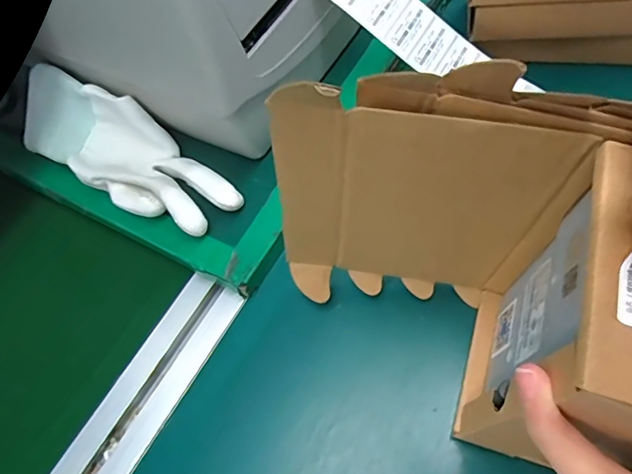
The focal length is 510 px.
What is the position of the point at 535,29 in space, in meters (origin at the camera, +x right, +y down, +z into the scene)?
(0.137, -0.130, 0.319)

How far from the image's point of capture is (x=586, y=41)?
326 millimetres

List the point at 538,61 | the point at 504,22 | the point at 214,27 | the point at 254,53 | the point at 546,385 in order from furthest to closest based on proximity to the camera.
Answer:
the point at 538,61 > the point at 504,22 > the point at 254,53 > the point at 214,27 > the point at 546,385

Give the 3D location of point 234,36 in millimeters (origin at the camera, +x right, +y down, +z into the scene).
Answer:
(-41, -101, 257)

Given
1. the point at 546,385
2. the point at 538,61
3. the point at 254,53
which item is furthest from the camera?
the point at 538,61

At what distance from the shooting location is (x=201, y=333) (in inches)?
12.23

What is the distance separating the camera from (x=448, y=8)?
397 mm

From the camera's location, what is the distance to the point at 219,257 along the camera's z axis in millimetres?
303

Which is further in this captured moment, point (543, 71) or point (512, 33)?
point (543, 71)

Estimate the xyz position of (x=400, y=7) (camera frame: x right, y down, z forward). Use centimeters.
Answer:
(5.1, -13.8, 30.6)

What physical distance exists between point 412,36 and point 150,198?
185mm

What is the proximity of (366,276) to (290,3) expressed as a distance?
16.3 cm

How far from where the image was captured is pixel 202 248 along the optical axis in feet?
1.008

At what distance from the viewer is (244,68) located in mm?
271

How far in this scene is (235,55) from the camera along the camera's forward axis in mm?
262

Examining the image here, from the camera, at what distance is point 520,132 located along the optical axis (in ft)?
0.528

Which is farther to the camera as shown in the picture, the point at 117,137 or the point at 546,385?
the point at 117,137

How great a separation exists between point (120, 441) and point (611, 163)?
27.1 cm

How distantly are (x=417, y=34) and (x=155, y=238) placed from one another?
20.3 cm

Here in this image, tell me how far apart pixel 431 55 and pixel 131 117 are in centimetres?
18.9

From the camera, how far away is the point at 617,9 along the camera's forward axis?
299 millimetres

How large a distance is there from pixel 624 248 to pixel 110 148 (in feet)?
0.996
